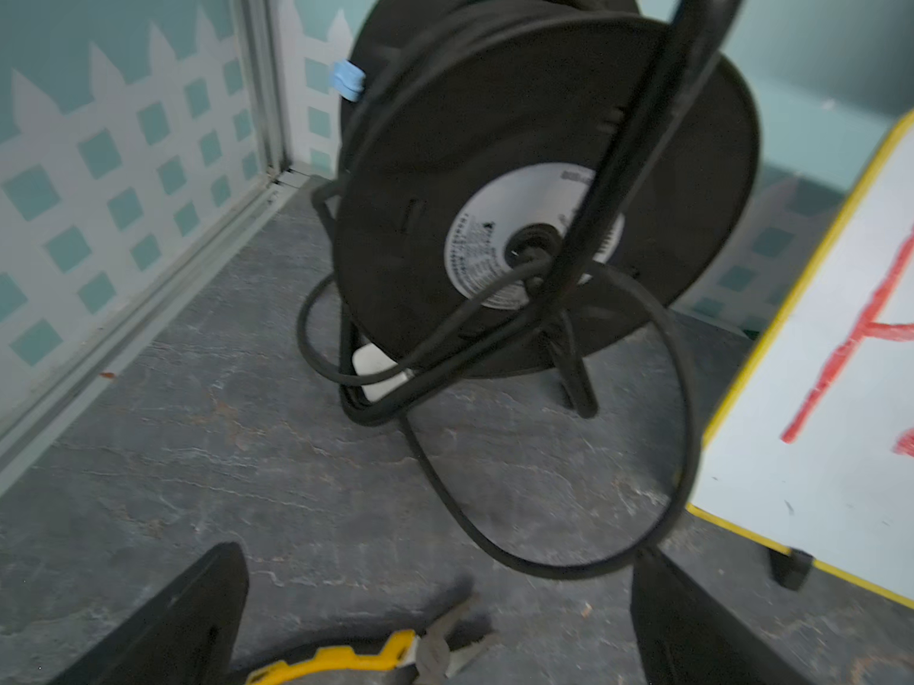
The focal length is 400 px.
[INFO] fingertip distance (the whiteboard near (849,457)): 341mm
